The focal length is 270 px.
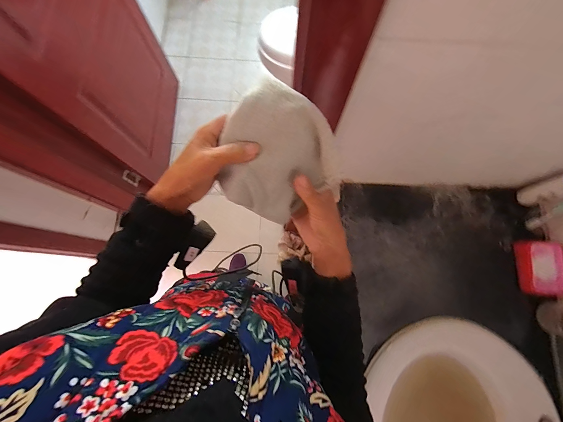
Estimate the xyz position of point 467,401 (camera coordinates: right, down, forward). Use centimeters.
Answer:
(44.2, 45.3, 63.9)

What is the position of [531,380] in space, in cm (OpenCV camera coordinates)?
(54.1, 36.8, 58.1)

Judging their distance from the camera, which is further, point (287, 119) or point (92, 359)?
point (287, 119)

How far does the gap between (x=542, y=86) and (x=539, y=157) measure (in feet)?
0.49

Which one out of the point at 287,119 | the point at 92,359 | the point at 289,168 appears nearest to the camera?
the point at 92,359

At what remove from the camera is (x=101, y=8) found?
2.890ft

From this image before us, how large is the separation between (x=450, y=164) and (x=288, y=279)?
1.870 ft

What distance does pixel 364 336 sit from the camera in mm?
608

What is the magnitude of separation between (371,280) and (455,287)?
21.5 cm

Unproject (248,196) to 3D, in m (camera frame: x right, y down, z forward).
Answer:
(-0.041, -0.018, 0.331)

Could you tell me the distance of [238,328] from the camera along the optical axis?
23.1 centimetres

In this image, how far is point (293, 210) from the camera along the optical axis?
0.39 m

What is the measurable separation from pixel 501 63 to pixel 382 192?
0.37 m

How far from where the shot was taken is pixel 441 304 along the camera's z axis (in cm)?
65.0

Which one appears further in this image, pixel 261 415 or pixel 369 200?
pixel 369 200

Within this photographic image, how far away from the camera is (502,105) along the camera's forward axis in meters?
0.61

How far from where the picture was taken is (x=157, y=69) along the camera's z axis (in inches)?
51.40

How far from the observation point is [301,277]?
0.38 m

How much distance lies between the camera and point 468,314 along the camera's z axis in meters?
0.67

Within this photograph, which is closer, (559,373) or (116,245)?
(116,245)

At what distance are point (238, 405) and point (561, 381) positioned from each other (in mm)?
815

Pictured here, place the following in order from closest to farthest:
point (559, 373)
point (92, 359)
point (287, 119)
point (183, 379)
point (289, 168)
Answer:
point (92, 359) → point (183, 379) → point (287, 119) → point (289, 168) → point (559, 373)

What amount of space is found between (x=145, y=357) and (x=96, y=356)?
0.106 ft
